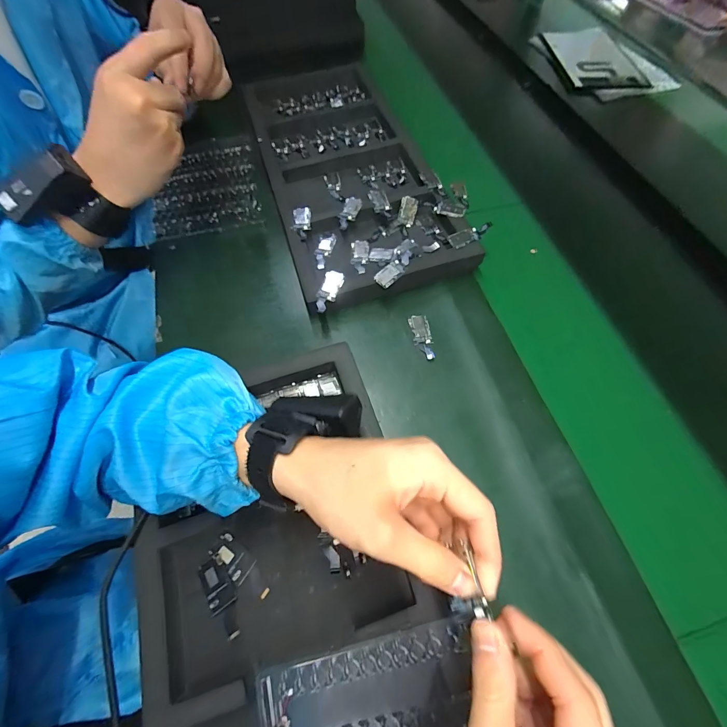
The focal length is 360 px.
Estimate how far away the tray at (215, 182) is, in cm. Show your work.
Opposite edges: (154, 203), (257, 184)
True span ≈ 15.7 cm
Apparent span = √((257 − 154)² + (203 − 184)²) = 105 px
Depth = focal length × true span ÷ apparent span = 360 × 15.7 ÷ 105 = 53.8 cm
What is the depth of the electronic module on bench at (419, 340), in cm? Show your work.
Opposite edges: (415, 315), (430, 361)
True span ≈ 5.5 cm
Apparent span = √((430 − 415)² + (361 − 315)²) = 48 px
Depth = focal length × true span ÷ apparent span = 360 × 5.5 ÷ 48 = 41.2 cm
